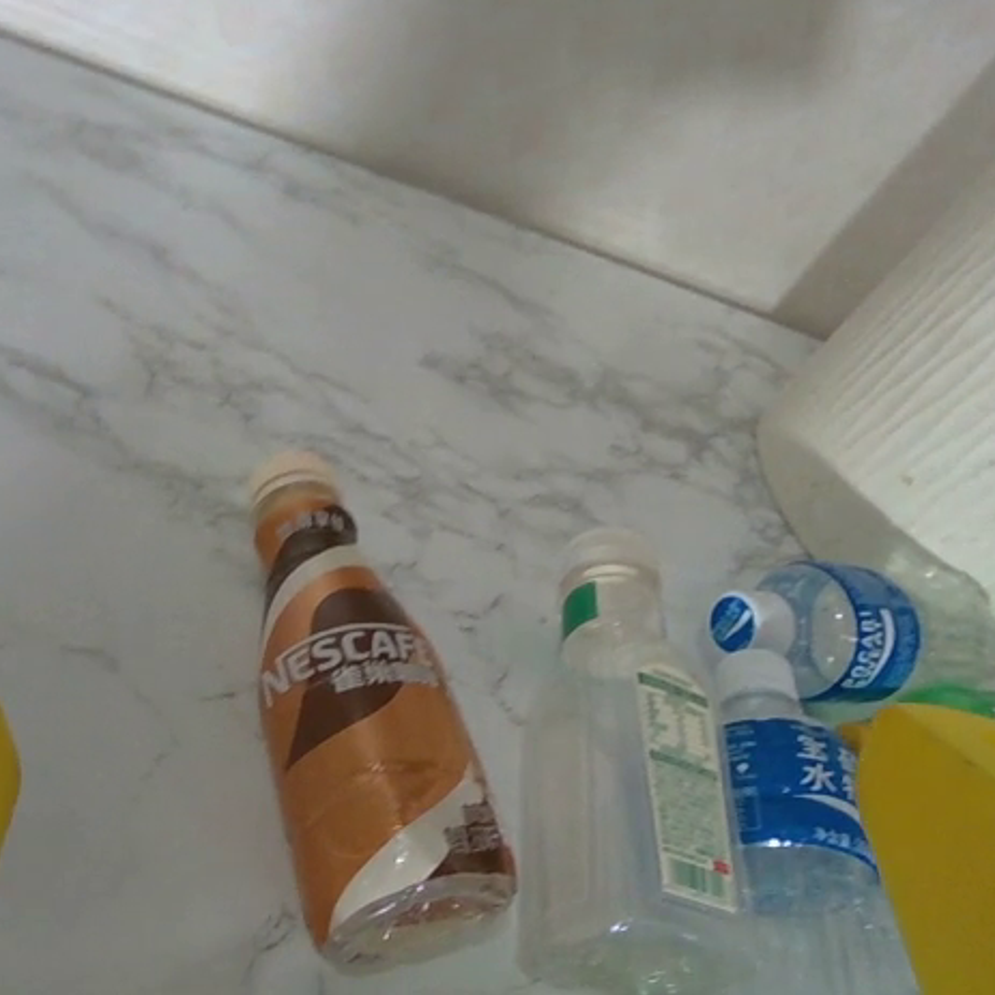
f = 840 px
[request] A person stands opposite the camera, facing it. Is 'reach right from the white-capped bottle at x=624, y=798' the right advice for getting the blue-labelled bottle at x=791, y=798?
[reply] No
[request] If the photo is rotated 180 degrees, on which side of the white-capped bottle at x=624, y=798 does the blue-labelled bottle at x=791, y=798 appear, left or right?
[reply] Left
